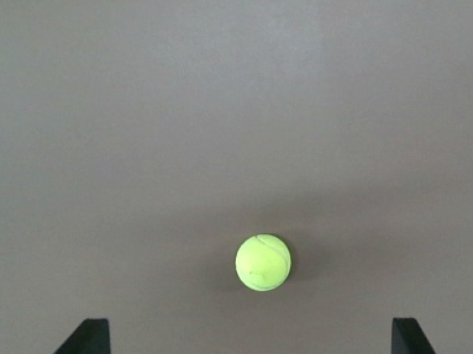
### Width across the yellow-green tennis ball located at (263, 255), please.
To fit around the yellow-green tennis ball located at (263, 255), the fingers should spread 64 millimeters.

